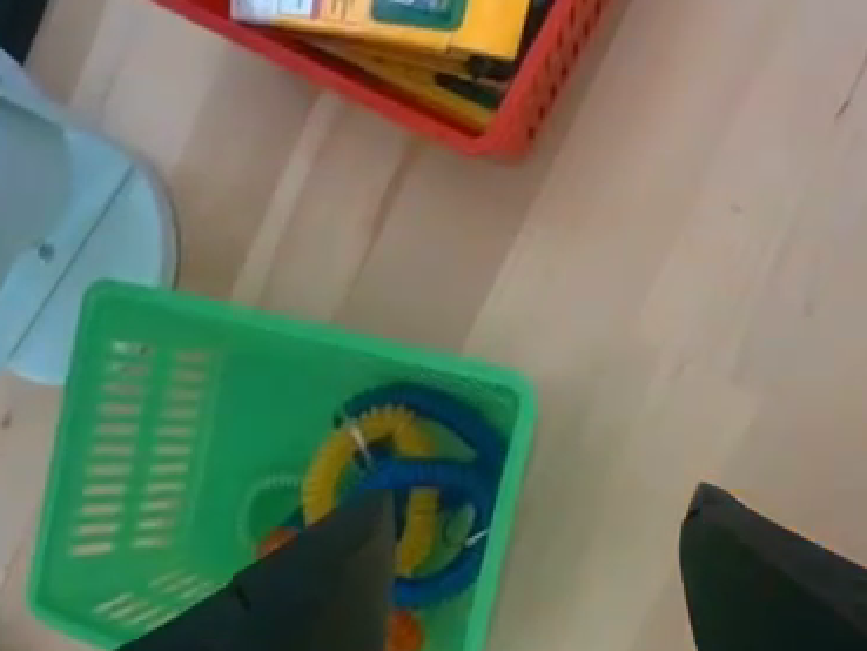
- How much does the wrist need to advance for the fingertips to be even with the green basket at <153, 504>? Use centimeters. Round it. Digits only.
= 15
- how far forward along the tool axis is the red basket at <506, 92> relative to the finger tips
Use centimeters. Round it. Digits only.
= 13
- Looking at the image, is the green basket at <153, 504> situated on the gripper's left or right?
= left
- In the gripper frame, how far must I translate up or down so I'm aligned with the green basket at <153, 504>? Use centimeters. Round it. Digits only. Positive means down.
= 8
